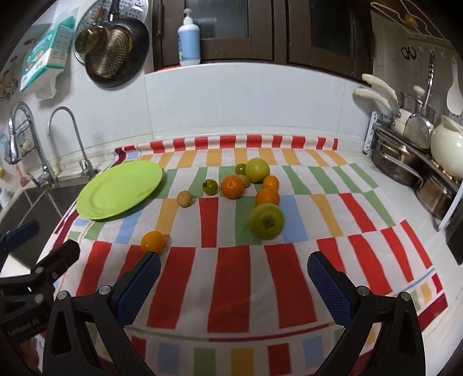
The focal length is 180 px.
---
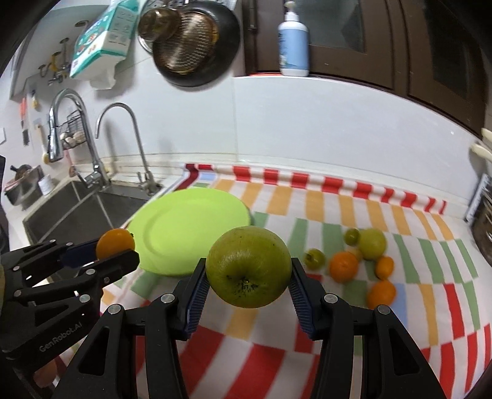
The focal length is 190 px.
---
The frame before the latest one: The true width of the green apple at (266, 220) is 4.7 cm.
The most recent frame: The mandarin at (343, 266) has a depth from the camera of 20.9 cm.
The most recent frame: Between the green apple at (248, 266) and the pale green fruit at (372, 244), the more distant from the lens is the pale green fruit.
